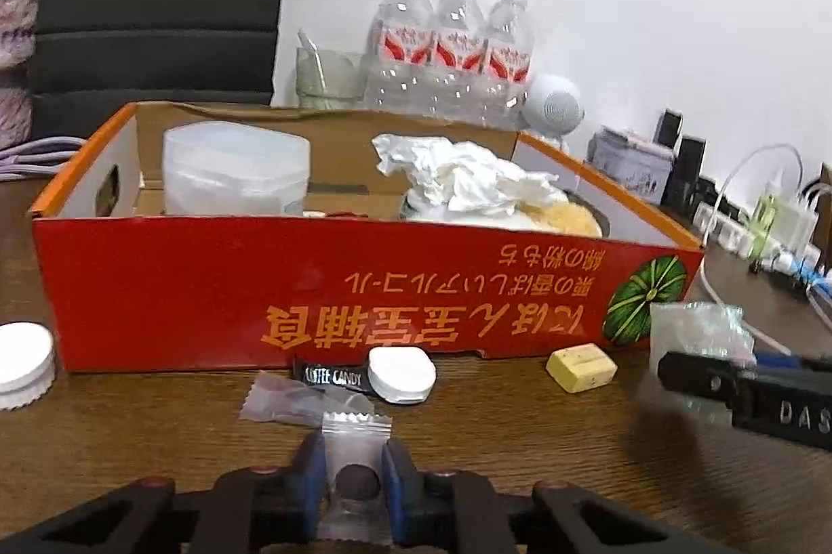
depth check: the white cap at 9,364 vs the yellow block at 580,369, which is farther The yellow block, by depth.
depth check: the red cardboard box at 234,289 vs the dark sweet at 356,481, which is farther The red cardboard box, by depth.
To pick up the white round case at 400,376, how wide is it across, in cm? About 2.9 centimeters, judging by the image.
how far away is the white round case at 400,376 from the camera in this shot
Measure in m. Maybe 0.207 meters.
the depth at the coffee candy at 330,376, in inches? Roughly 8.2 inches.
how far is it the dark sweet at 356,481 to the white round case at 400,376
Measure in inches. My estimate is 3.1 inches.
